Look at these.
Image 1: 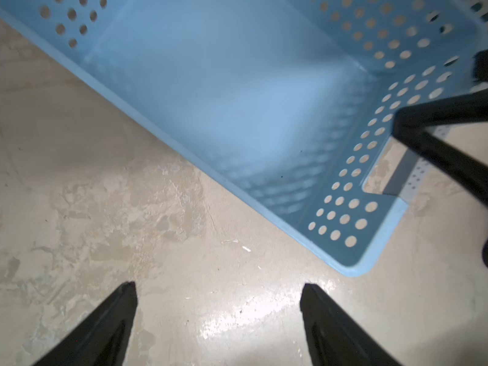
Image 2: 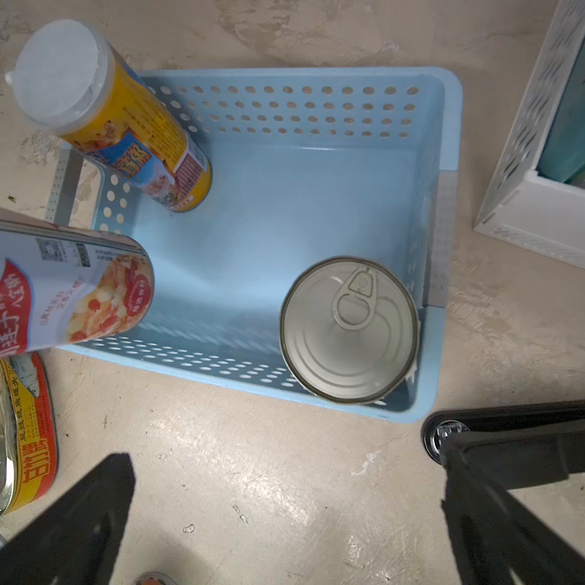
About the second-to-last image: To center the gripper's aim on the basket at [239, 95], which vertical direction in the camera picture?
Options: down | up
up
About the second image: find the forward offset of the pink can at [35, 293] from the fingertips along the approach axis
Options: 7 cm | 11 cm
7 cm
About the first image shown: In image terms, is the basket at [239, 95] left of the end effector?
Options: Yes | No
No
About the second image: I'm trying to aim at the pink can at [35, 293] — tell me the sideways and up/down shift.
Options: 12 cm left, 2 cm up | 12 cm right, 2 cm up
12 cm left, 2 cm up
